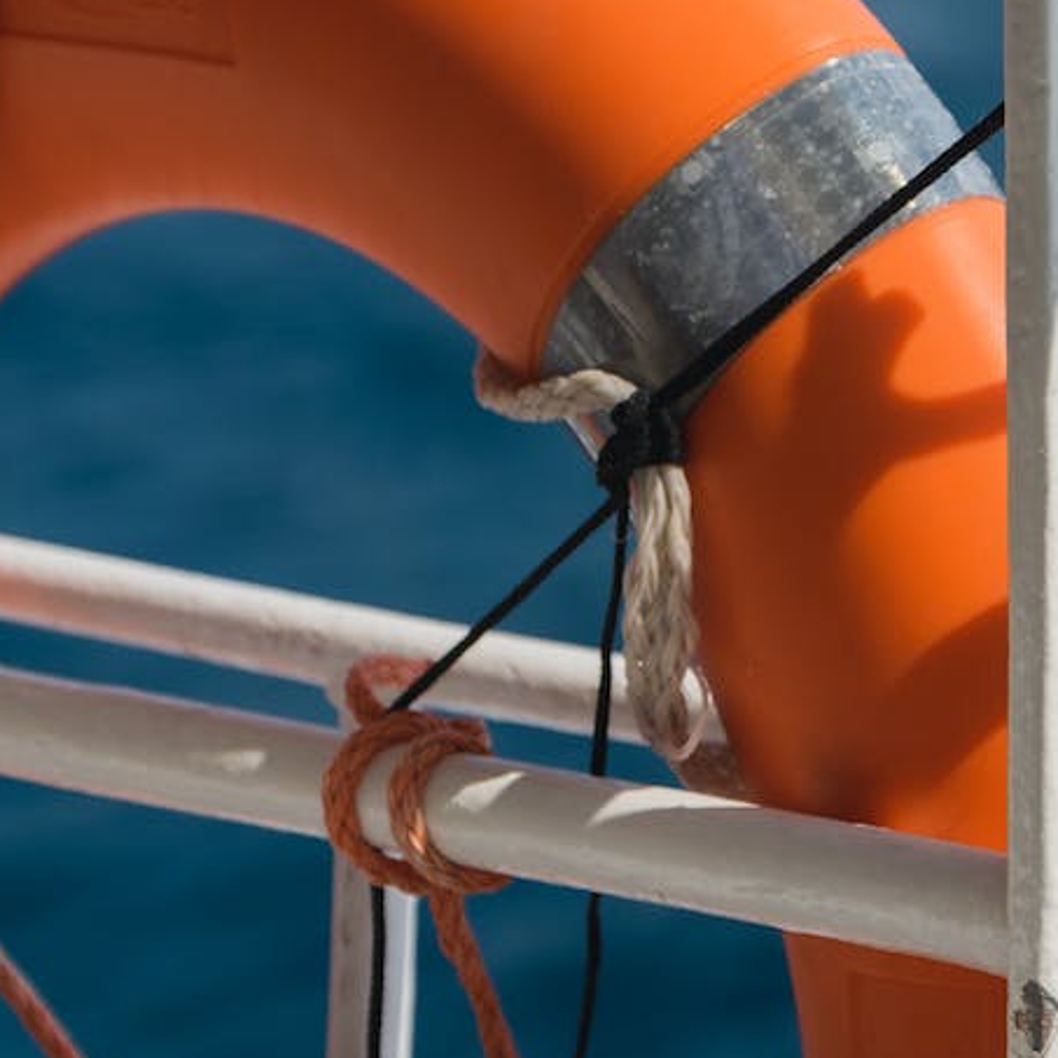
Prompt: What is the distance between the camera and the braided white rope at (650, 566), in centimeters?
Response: About 188.7cm.

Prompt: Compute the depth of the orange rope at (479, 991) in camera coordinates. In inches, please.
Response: Roughly 78.1in.

